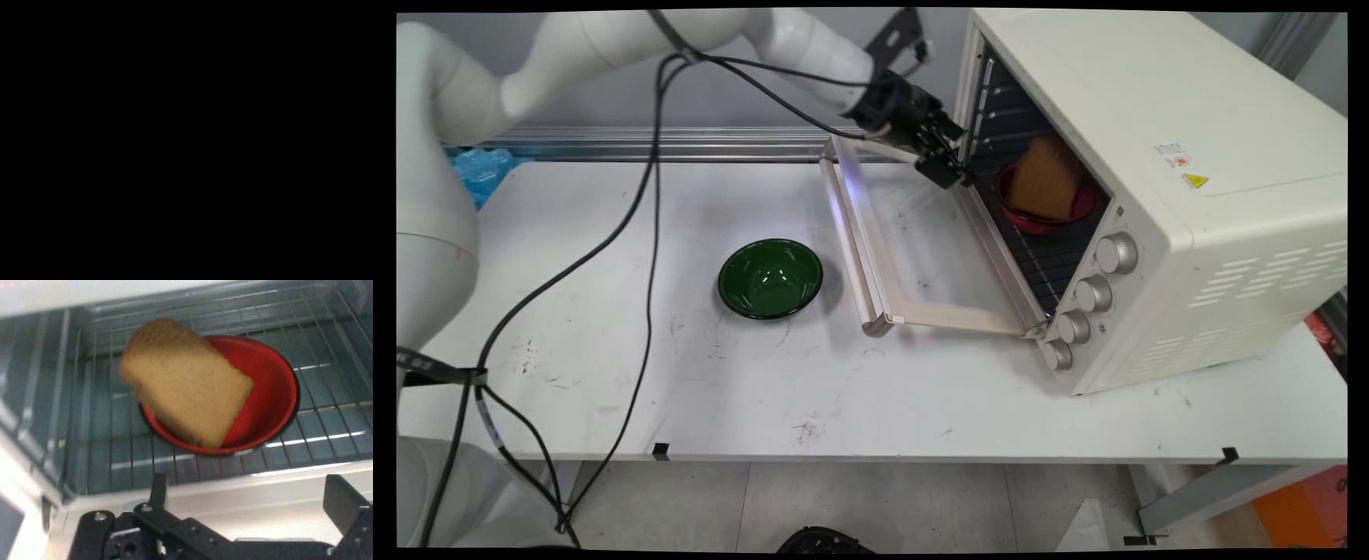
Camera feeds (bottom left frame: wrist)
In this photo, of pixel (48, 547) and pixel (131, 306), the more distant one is pixel (131, 306).
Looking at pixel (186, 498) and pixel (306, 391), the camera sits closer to pixel (186, 498).
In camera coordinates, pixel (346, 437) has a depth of 0.437 meters.
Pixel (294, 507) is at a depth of 0.376 meters.
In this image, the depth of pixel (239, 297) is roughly 0.577 meters.
